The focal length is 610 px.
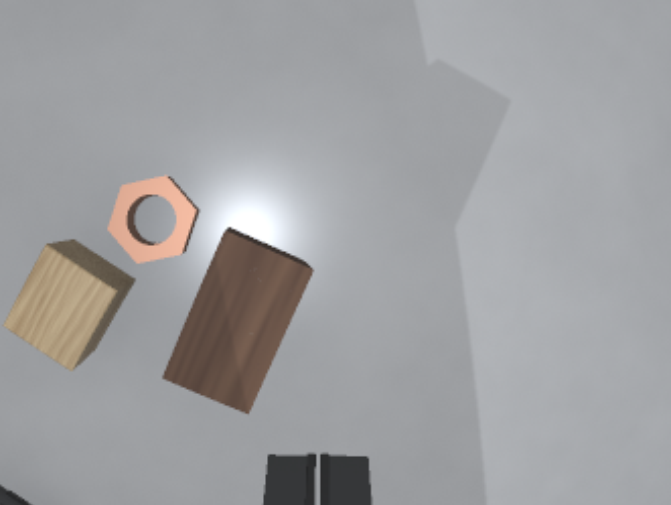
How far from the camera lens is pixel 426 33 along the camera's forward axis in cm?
26.0

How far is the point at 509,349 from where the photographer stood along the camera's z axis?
276 mm

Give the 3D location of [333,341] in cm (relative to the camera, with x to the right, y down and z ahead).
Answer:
(-0.1, 3.9, 26.4)

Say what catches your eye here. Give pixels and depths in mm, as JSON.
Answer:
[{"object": "nut", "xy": [128, 224], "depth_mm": 235}, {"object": "block", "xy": [238, 321], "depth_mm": 213}]

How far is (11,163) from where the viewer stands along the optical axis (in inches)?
9.41

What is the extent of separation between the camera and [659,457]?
294 millimetres

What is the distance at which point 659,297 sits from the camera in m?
0.286

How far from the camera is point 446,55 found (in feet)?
0.860

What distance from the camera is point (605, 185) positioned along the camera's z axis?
277 millimetres

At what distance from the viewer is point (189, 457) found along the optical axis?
10.18 inches
